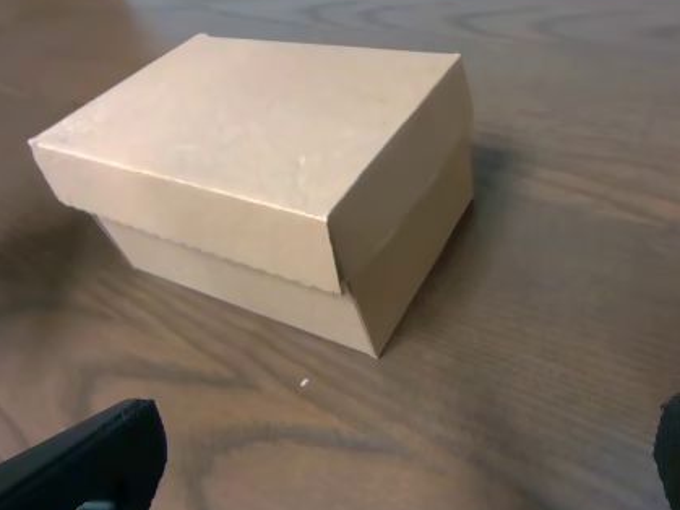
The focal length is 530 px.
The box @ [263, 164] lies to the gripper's left.
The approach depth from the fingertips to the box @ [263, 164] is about 14.9 centimeters.
